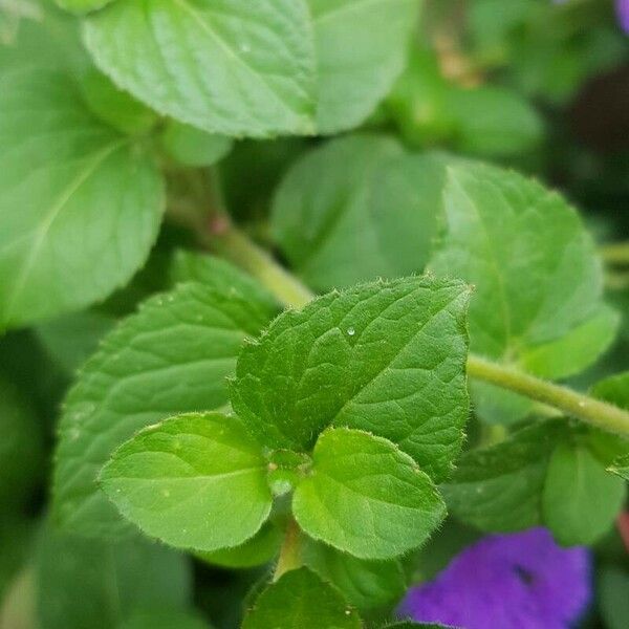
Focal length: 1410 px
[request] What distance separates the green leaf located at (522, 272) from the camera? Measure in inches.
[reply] The depth is 8 inches.
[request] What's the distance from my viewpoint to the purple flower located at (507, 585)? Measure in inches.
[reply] 8 inches from the camera.
